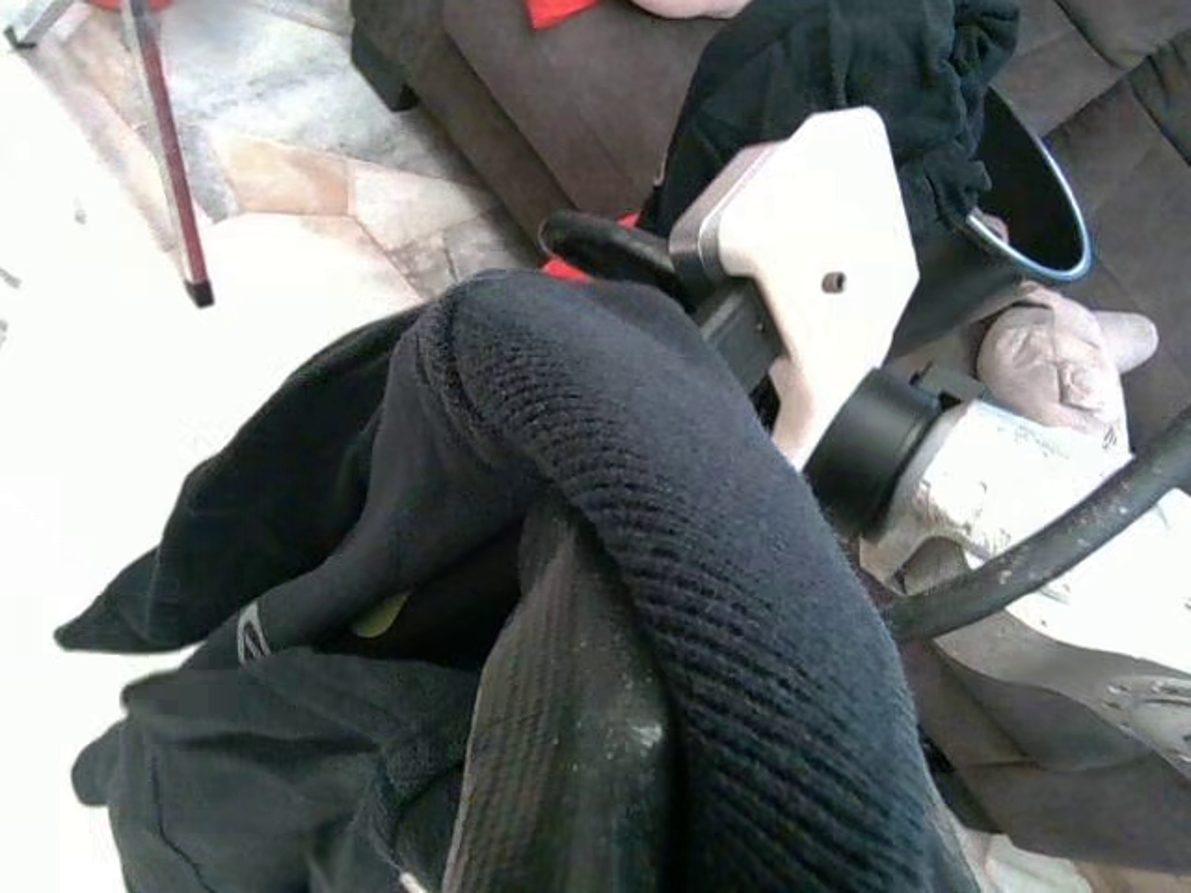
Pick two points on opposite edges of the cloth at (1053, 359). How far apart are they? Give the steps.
Real span ≈ 18.6 cm
Endpoints: (985, 338), (1120, 380)
Apparent span = √((1120 - 985)² + (380 - 338)²) = 141 px
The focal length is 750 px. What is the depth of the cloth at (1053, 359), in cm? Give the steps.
Depth = focal length · real span / apparent span = 750 · 18.6 / 141 = 98.9 cm
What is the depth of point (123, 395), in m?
0.828
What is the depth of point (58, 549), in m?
0.740
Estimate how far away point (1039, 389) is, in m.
0.925
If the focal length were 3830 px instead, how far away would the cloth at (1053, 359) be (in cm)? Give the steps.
Depth = focal length · real span / apparent span = 3830 · 18.6 / 141 = 505.2 cm
